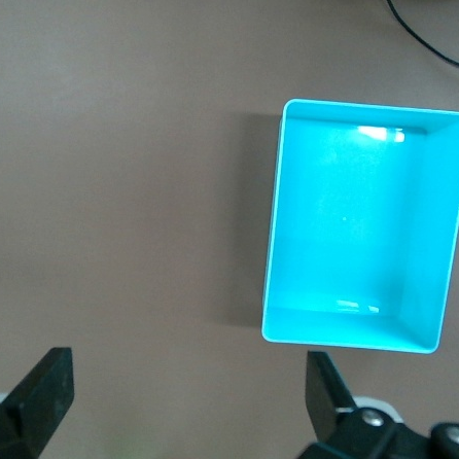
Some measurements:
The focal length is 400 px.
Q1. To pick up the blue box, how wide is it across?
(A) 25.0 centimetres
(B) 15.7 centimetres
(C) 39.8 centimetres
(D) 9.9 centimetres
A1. (A) 25.0 centimetres

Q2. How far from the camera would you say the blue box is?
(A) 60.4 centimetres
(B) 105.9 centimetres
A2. (A) 60.4 centimetres

